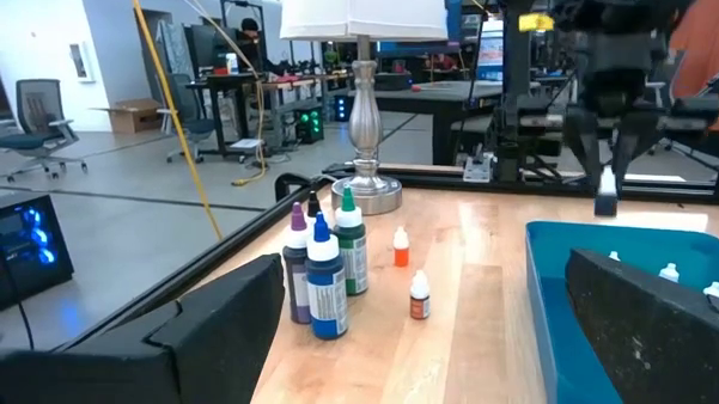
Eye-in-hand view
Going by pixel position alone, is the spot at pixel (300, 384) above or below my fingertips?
below
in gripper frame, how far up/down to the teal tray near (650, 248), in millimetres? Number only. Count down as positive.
134
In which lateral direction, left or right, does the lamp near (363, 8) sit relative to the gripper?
left
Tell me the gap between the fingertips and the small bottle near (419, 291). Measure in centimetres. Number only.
28.5
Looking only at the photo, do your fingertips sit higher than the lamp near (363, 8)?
no
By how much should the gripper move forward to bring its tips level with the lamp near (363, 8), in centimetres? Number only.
42.5
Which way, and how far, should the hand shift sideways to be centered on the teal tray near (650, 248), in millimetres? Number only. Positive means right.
262
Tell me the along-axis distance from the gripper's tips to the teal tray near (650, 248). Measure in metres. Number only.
0.258
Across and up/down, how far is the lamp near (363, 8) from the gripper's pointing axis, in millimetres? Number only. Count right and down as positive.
[-40, -106]
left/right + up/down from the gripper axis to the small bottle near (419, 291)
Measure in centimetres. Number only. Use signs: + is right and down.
[2.2, 16.6]
